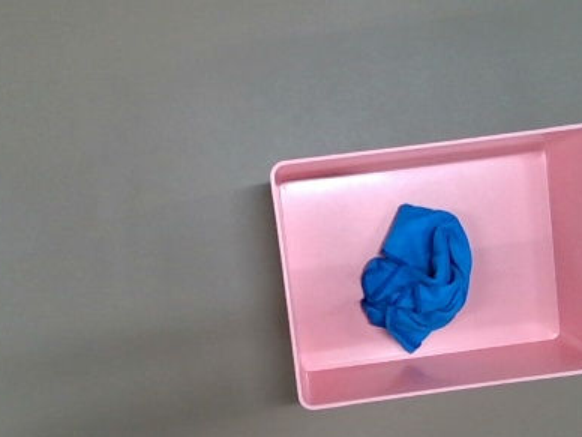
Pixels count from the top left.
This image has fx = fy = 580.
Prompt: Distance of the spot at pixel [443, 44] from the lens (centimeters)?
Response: 66.1 centimetres

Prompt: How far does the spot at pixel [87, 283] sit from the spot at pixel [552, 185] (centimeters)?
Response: 52.9 centimetres

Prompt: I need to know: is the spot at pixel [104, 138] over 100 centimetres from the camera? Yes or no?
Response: no

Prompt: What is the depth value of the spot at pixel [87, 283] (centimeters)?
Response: 64.0 centimetres

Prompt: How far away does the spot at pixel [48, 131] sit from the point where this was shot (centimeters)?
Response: 63.9 centimetres

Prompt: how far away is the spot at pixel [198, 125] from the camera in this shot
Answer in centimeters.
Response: 64.7 centimetres

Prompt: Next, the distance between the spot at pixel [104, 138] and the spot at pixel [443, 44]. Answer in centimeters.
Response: 38.5 centimetres

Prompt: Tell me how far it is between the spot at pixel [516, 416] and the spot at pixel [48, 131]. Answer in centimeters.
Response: 62.3 centimetres

